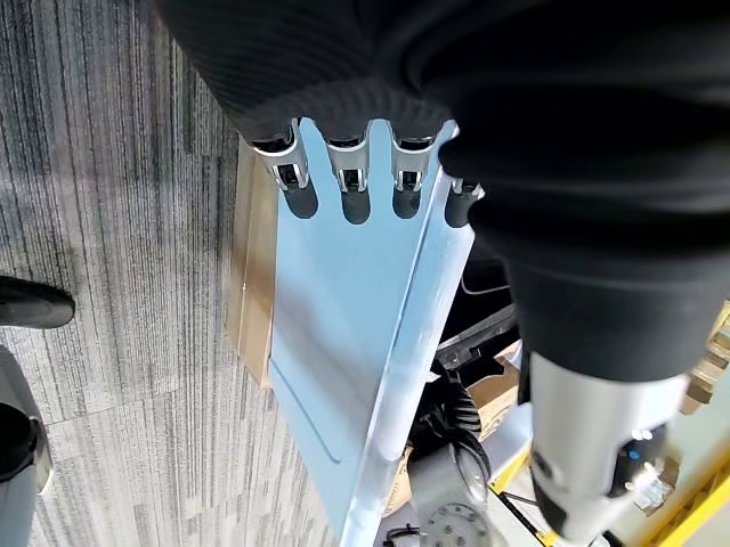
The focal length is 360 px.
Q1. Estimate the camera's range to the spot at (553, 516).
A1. ~10 centimeters

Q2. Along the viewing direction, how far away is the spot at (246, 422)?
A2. ~88 centimeters

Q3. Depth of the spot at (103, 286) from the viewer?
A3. ~57 centimeters

